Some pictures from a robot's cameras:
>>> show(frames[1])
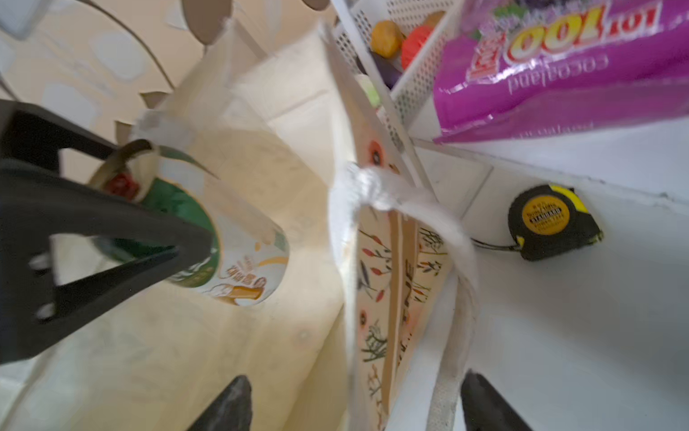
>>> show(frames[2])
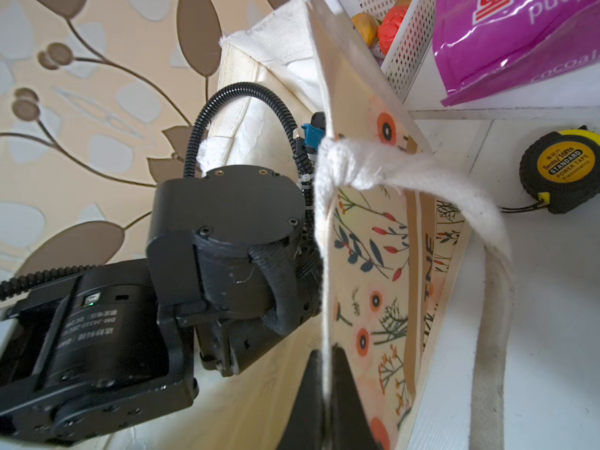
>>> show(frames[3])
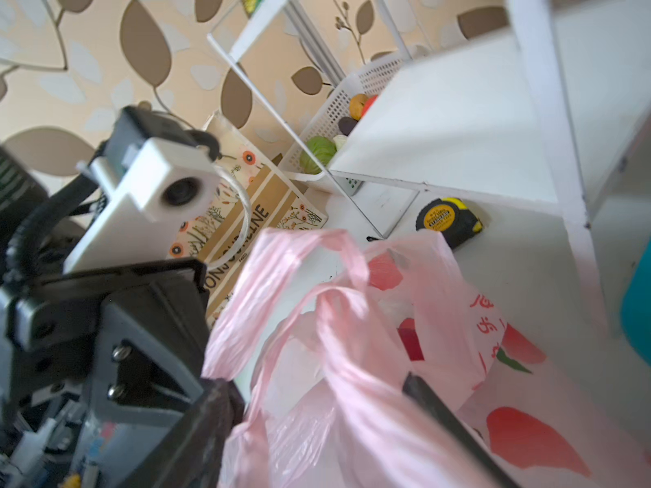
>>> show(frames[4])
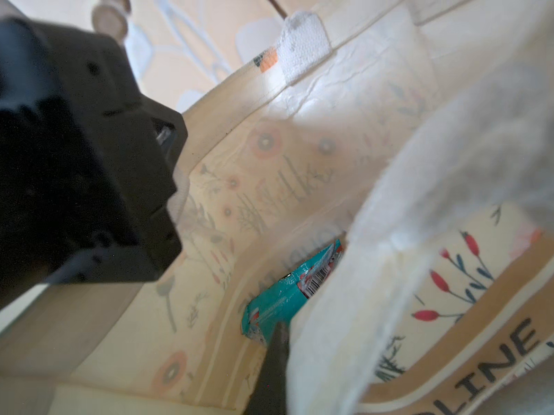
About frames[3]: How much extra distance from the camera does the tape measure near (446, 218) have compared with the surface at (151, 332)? It's 24.4 cm farther away.
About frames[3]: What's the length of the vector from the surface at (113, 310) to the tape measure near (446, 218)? That's roughly 36.3 cm.
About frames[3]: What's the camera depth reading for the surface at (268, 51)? Roughly 70.8 cm from the viewpoint.
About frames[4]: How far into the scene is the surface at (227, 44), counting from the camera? The surface at (227, 44) sits about 23.8 cm away.
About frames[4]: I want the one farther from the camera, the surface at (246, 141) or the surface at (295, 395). The surface at (246, 141) is further.
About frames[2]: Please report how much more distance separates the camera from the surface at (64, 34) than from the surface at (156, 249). The gap is 29.7 cm.
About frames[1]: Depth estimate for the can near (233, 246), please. Approximately 18.8 cm.
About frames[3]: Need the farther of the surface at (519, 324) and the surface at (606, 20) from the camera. The surface at (519, 324) is the more distant one.
